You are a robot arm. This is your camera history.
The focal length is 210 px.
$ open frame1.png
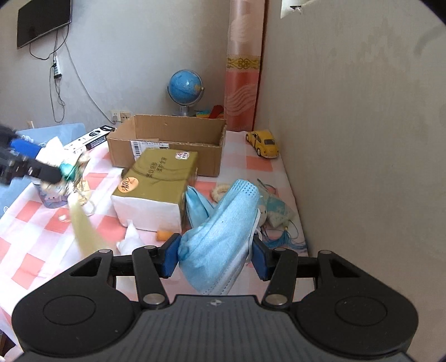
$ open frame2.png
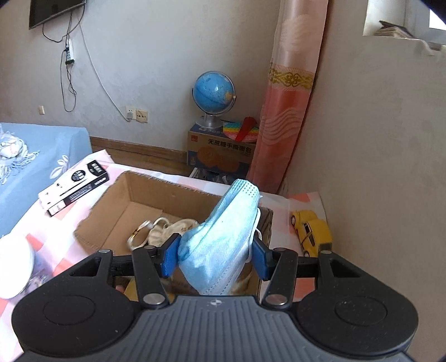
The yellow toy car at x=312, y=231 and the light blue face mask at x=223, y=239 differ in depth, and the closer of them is the light blue face mask.
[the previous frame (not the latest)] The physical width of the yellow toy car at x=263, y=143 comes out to 5.3 centimetres.
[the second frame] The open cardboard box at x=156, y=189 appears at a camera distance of 30.6 centimetres.
